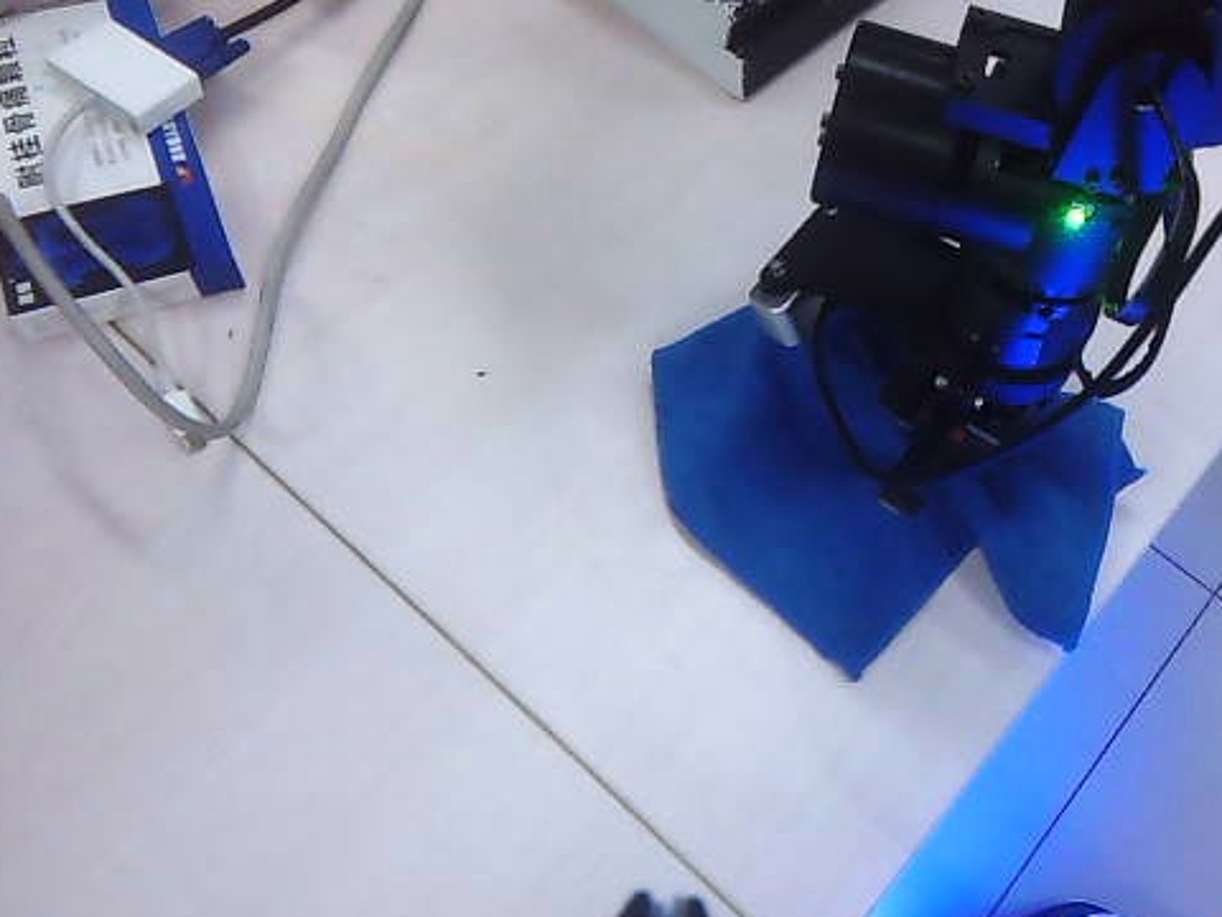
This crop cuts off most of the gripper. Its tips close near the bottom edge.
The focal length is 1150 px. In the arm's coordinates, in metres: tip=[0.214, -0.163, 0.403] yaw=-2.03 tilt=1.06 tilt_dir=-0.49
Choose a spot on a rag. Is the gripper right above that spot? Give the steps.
Rag: at (808, 497)
Going straight down, the gripper lands: below the picture
Offset right in the picture ≈ 0.043 m
Offset up in the picture ≈ 0.244 m
Picture right, in the arm's axes = (cos(yaw), sin(yaw)) = (cos(-2.03), sin(-2.03)) = (-0.443, -0.896)
Picture up, in the arm's axes = (-sin(yaw), cos(yaw)) = (0.896, -0.443)
Move = offset right × picture right + offset up × picture up = 0.043 × (-0.443, -0.896) + 0.244 × (0.896, -0.443) = (0.200, -0.147) m
New position = tip + move = (0.214, -0.163) + (0.200, -0.147) = (0.414, -0.310) m
Length of the move = √(0.200² + (-0.147)²) = 0.248 m
Lined up (within 0.02 m)? 0.248 ≥ 0.02, so no
